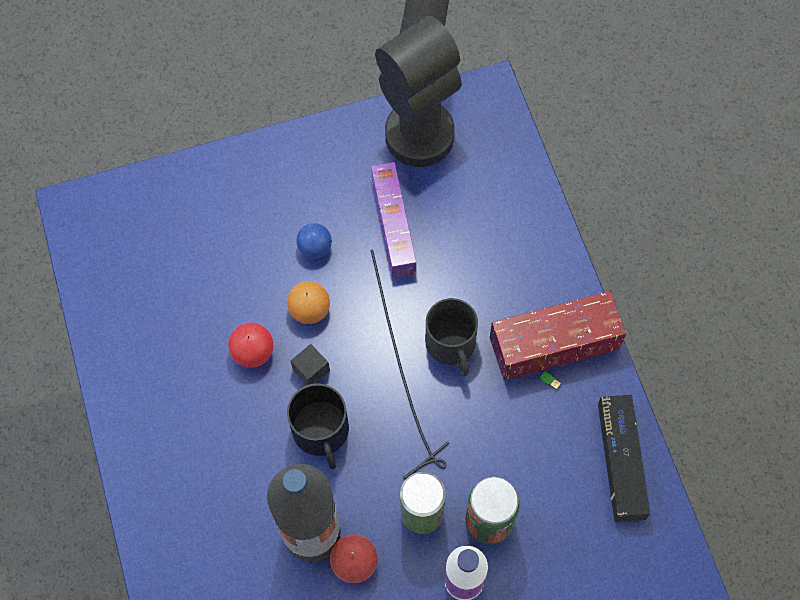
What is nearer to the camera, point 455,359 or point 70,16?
point 455,359

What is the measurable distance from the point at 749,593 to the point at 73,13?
2143 mm

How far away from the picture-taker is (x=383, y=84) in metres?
2.06

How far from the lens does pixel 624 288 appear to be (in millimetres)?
2962

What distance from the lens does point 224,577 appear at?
6.337 feet

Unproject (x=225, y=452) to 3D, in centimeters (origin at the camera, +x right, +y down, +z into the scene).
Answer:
(-27.3, 23.8, 200.7)

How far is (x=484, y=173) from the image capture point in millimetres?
2194

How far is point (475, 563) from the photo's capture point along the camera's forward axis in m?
1.78

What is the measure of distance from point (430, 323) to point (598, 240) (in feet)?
3.46

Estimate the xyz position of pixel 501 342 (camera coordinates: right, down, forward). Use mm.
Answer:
(158, 66, 2000)

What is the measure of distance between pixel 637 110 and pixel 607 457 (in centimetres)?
139.0

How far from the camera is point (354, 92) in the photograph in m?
3.17

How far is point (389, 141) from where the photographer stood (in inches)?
85.93

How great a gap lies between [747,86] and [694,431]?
909 millimetres

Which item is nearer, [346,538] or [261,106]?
[346,538]

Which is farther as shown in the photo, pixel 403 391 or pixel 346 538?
pixel 403 391

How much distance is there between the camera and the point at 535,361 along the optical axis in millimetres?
2005

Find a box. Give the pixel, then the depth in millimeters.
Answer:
[557,335], 2004 millimeters
